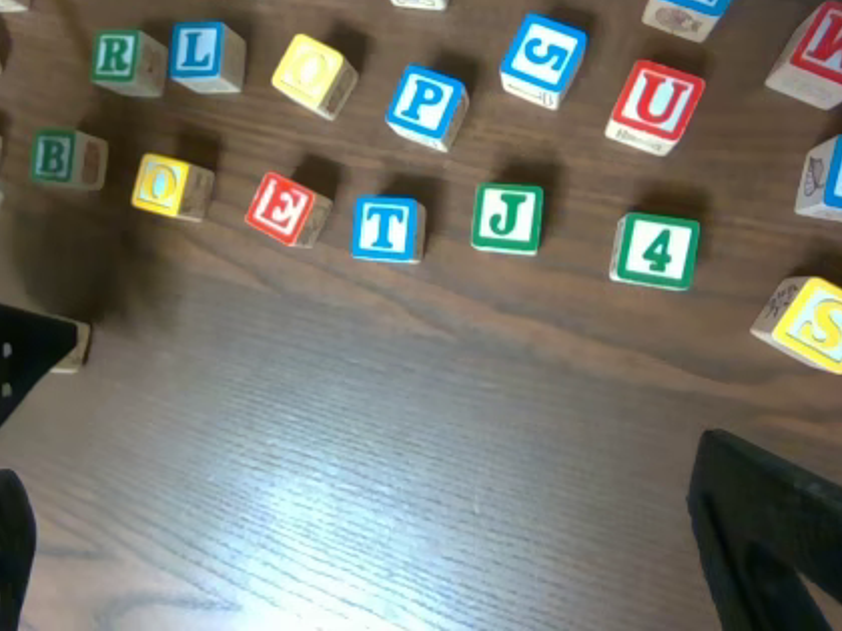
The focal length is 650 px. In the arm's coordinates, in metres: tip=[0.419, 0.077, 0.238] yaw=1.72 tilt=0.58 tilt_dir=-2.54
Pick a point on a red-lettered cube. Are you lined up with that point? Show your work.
Red-lettered cube: pixel (654, 109)
Spot straight below the gripper: (474, 376)
Gap right in the image ≈ 0.082 m
Gap up in the image ≈ 0.120 m
Image right, in the arm's axes = (cos(yaw), sin(yaw)) = (cos(1.72), sin(1.72)) = (-0.149, 0.989)
Image up, in the arm's axes = (-sin(yaw), cos(yaw)) = (-0.989, -0.149)
Move = gap right · image right + gap up · image up = 0.082 · (-0.149, 0.989) + 0.120 · (-0.989, -0.149) = (-0.131, 0.063) m
New position = tip + move = (0.419, 0.077) + (-0.131, 0.063) = (0.288, 0.140) m
Length of the move = √((-0.131)² + 0.063²) = 0.145 m
Lined up (within 0.02 m)? 0.145 ≥ 0.02, so no
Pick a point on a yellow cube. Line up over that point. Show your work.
Yellow cube: pixel (315, 77)
Spot straight below the gripper: (474, 376)
Gap right in the image ≈ -0.073 m
Gap up in the image ≈ 0.151 m
Image right, in the arm's axes = (cos(yaw), sin(yaw)) = (cos(1.72), sin(1.72)) = (-0.149, 0.989)
Image up, in the arm's axes = (-sin(yaw), cos(yaw)) = (-0.989, -0.149)
Move = gap right · image right + gap up · image up = -0.073 · (-0.149, 0.989) + 0.151 · (-0.989, -0.149) = (-0.138, -0.095) m
New position = tip + move = (0.419, 0.077) + (-0.138, -0.095) = (0.281, -0.018) m
Length of the move = √((-0.138)² + (-0.095)²) = 0.168 m
Lined up before the move (within 0.02 m)? 0.168 ≥ 0.02, so no
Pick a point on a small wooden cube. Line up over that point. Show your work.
Small wooden cube: pixel (818, 323)
Spot straight below the gripper: (474, 376)
Gap right in the image ≈ 0.141 m
Gap up in the image ≈ 0.027 m
Image right, in the arm's axes = (cos(yaw), sin(yaw)) = (cos(1.72), sin(1.72)) = (-0.149, 0.989)
Image up, in the arm's axes = (-sin(yaw), cos(yaw)) = (-0.989, -0.149)
Move = gap right · image right + gap up · image up = 0.141 · (-0.149, 0.989) + 0.027 · (-0.989, -0.149) = (-0.048, 0.135) m
New position = tip + move = (0.419, 0.077) + (-0.048, 0.135) = (0.371, 0.212) m
Length of the move = √((-0.048)² + 0.135²) = 0.143 m
Lined up before the move (within 0.02 m)? 0.143 ≥ 0.02, so no
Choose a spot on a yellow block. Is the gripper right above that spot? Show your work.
Yellow block: pixel (165, 173)
Spot straight below the gripper: (474, 376)
Gap right in the image ≈ -0.159 m
Gap up in the image ≈ 0.107 m
Image right, in the arm's axes = (cos(yaw), sin(yaw)) = (cos(1.72), sin(1.72)) = (-0.149, 0.989)
Image up, in the arm's axes = (-sin(yaw), cos(yaw)) = (-0.989, -0.149)
Move = gap right · image right + gap up · image up = -0.159 · (-0.149, 0.989) + 0.107 · (-0.989, -0.149) = (-0.082, -0.173) m
New position = tip + move = (0.419, 0.077) + (-0.082, -0.173) = (0.337, -0.096) m
Length of the move = √((-0.082)² + (-0.173)²) = 0.191 m
Lined up (within 0.02 m)? 0.191 ≥ 0.02, so no
